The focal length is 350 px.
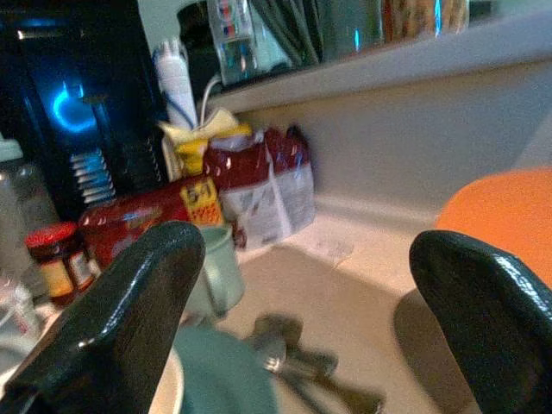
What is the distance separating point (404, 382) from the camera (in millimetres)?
261

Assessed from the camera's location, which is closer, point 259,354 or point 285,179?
point 259,354

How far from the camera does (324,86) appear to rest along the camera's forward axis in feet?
1.54

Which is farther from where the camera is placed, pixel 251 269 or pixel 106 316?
pixel 251 269

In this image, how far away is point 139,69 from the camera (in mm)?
615

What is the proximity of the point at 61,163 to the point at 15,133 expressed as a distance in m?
0.07

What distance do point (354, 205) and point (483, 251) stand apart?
1.546 ft

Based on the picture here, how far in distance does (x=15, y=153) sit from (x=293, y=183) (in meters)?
0.39

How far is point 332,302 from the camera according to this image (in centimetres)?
36.8

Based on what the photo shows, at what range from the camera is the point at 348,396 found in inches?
10.11

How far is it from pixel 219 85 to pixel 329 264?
49.9 cm

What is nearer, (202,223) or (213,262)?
(213,262)

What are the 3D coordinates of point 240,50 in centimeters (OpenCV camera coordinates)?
(-8.4, -33.2, 73.7)

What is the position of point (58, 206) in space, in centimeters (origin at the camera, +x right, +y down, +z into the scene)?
(-34.7, -0.1, 54.3)

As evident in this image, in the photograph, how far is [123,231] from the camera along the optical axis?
1.464 ft

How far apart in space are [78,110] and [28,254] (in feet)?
0.78

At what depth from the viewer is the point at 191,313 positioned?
39.0cm

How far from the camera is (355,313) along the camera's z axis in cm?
34.4

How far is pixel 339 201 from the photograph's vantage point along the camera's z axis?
0.57 meters

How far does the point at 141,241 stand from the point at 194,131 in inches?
23.90

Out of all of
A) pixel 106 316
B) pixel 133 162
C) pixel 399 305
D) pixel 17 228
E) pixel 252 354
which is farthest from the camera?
pixel 133 162

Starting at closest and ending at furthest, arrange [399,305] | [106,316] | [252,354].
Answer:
[106,316]
[252,354]
[399,305]

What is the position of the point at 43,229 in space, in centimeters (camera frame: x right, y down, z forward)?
(-32.1, 3.0, 47.2)
